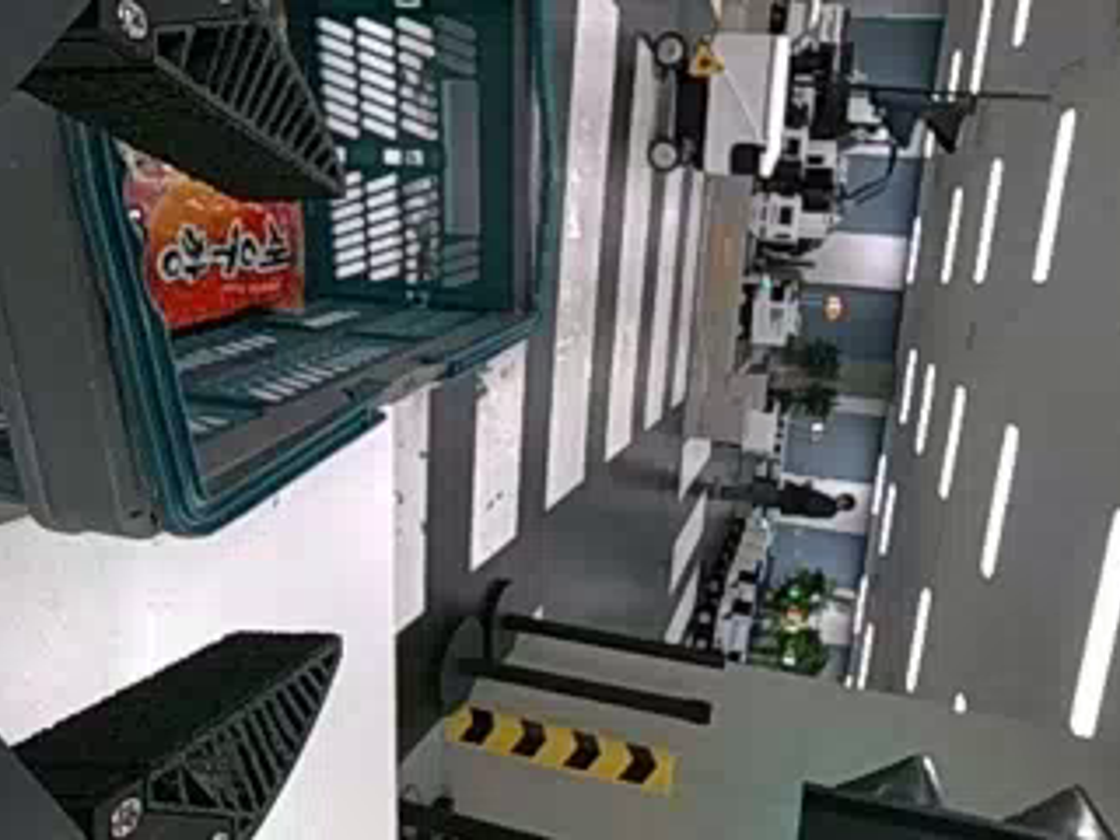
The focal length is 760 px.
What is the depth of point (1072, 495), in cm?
452.0
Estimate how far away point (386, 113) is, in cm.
45.4
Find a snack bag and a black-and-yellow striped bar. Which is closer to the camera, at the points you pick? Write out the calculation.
Snack bag: at (222, 243), depth ≈ 36.4 cm
Black-and-yellow striped bar: at (558, 747), depth ≈ 251.5 cm
Depths: 36.4 < 251.5
Closer: snack bag
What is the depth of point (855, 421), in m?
13.12
